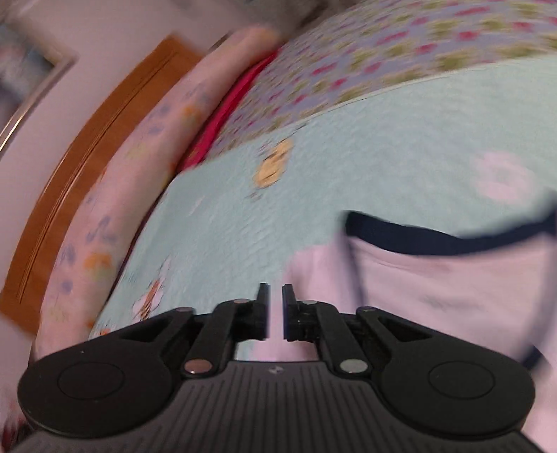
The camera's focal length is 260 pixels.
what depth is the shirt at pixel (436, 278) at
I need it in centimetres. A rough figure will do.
16 cm
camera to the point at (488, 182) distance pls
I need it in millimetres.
158 mm
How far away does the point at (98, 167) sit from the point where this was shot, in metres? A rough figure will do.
1.01 m
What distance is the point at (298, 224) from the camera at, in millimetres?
303 mm
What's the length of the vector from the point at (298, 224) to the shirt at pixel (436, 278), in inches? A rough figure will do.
7 in
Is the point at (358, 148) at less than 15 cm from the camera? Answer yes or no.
No
